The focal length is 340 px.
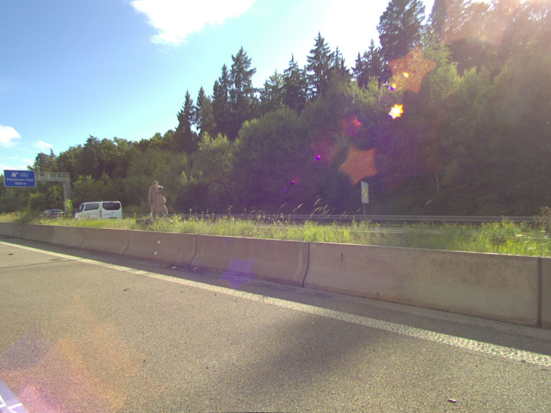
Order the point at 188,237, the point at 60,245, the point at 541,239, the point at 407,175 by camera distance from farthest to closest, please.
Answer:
the point at 407,175 > the point at 60,245 > the point at 188,237 > the point at 541,239

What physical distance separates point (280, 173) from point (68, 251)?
22.0 metres

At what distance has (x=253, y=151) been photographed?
34356mm

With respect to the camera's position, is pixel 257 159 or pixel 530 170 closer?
pixel 530 170

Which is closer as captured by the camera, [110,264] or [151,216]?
[110,264]

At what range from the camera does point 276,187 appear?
3311cm

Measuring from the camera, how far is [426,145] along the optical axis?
1027 inches

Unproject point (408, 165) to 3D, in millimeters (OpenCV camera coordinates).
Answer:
(9861, -2969, 25953)

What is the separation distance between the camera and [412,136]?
27178 mm

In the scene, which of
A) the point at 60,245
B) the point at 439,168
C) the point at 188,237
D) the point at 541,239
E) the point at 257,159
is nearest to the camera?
the point at 541,239

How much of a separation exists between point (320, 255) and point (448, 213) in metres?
22.0

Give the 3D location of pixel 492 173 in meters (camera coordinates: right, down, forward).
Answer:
(14.16, -2.11, 23.19)

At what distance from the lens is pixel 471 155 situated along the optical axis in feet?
80.5

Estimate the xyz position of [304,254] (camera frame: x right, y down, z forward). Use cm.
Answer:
(56, 92, 674)

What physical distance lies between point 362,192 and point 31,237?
2324 cm

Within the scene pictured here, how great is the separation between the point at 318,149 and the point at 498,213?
46.1 ft

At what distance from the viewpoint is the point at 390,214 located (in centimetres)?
2770

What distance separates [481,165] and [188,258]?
79.2 ft

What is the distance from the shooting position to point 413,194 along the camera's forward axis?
2904cm

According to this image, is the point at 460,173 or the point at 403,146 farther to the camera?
the point at 460,173

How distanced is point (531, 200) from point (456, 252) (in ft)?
70.9

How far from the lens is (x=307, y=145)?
30.7 metres

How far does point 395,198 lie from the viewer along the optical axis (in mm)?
29353
